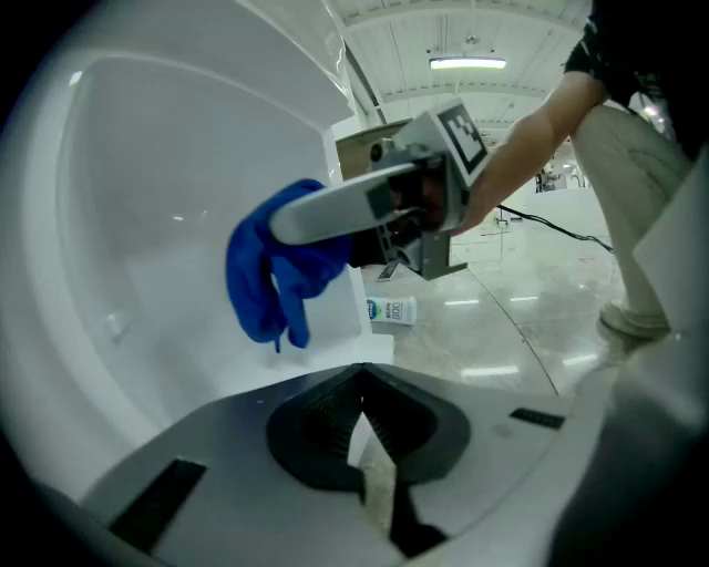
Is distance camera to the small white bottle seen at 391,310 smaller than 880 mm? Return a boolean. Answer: True
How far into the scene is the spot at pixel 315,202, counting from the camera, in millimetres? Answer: From where the picture was taken, the spot at pixel 315,202 is about 86 mm away.
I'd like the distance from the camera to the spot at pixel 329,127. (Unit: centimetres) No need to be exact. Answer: The z-distance from the camera to the spot at pixel 329,127 is 18 cm.
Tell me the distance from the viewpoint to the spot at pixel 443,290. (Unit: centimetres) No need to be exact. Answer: The range from the camera to the spot at pixel 443,290 is 51 cm.
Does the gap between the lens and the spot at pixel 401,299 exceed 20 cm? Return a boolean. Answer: True
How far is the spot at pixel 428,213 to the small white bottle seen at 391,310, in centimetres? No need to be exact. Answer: distance from the spot at pixel 428,213 to the small white bottle seen at 391,310 is roughly 28 cm
